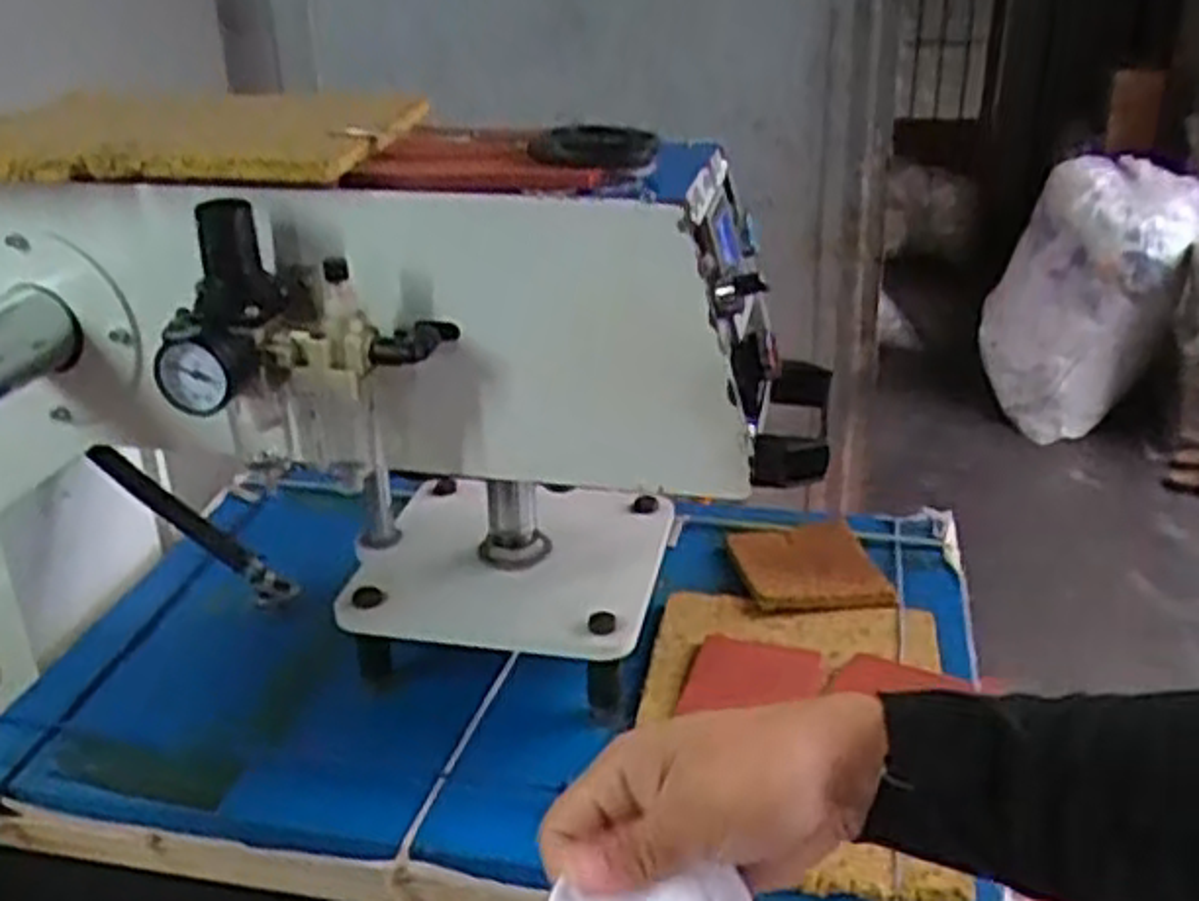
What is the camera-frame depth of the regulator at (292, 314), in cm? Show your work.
Opposite edges: (162, 331), (459, 331)
Physical size across the line of sight ≈ 14.9 cm
Apparent size = 459 − 162 = 297 px
Focal length ≈ 1120 px
Distance from the camera = focal length × physical size / apparent size = 1120 × 14.9 / 297 = 56.2 cm
